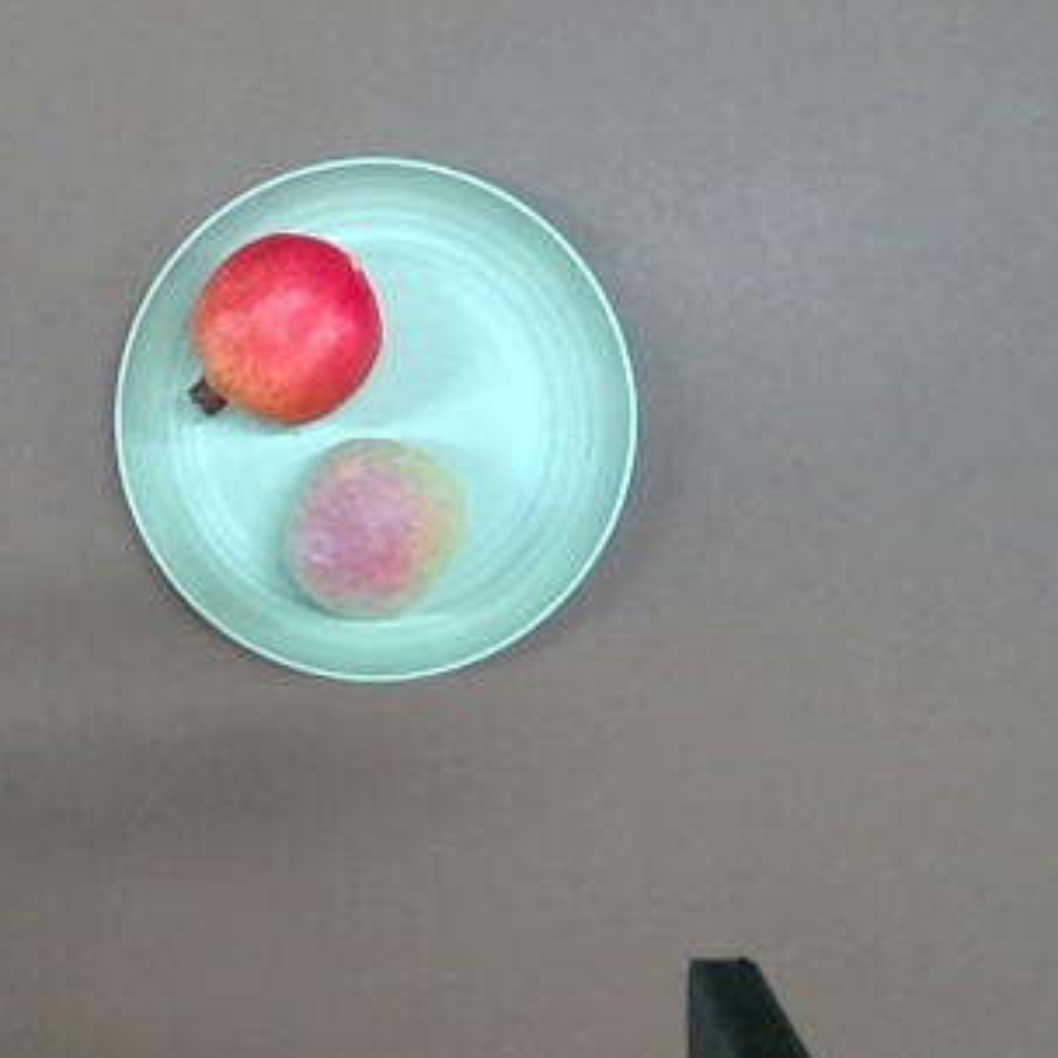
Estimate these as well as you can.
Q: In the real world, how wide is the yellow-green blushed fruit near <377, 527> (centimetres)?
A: Best guess: 6.5cm.
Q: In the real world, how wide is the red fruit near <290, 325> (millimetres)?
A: 76mm
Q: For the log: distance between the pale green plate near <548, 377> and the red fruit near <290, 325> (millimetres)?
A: I get 126mm.
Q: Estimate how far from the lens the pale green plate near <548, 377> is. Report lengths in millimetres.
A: Around 597mm.
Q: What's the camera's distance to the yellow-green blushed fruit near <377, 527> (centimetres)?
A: Roughly 54.8cm.
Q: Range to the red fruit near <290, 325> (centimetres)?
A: Roughly 53.7cm from the viewpoint.
